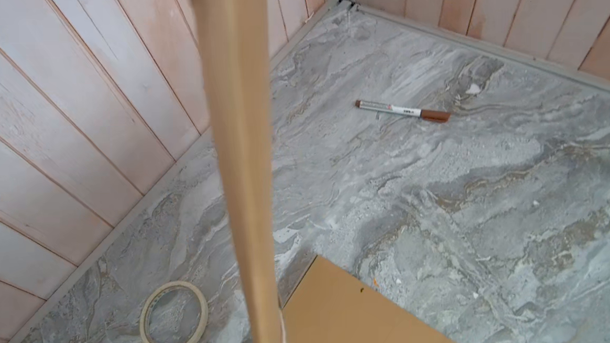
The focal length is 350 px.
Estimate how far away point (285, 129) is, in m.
0.571
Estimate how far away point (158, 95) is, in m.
0.534
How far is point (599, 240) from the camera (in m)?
0.406
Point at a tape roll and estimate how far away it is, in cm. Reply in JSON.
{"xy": [174, 285], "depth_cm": 48.0}
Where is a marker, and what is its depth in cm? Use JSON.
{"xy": [428, 115], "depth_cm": 52.0}
